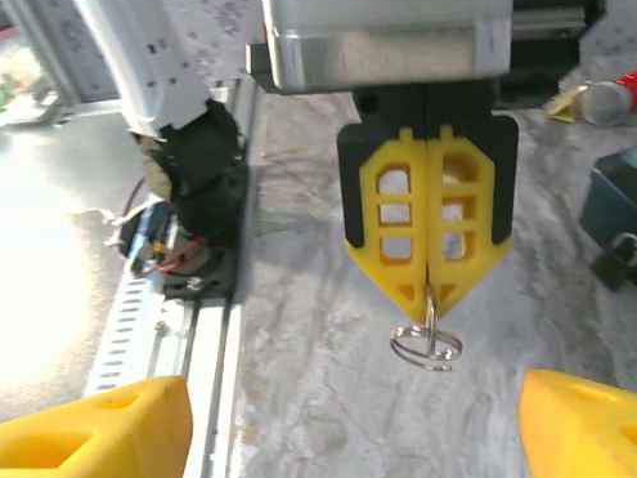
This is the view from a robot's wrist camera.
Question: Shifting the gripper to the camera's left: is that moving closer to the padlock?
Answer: no

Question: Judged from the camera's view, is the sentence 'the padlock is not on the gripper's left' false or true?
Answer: true

